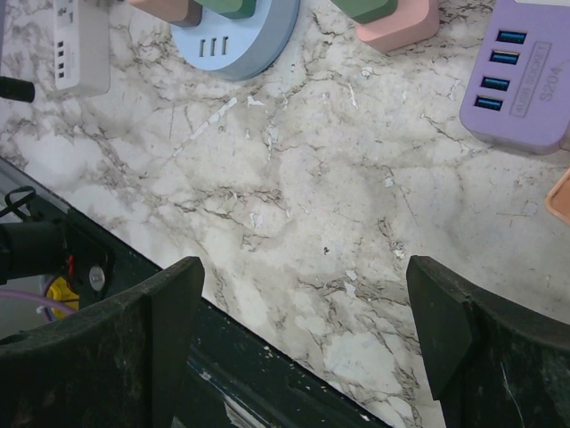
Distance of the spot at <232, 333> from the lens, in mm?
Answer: About 334 mm.
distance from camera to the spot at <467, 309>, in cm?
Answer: It's roughly 8.8 cm from the lens.
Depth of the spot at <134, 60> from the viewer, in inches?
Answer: Maybe 15.8 in.
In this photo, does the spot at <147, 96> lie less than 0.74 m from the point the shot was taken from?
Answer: Yep.
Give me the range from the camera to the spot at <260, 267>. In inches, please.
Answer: It's 12.2 in away.
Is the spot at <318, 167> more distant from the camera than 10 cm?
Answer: Yep.
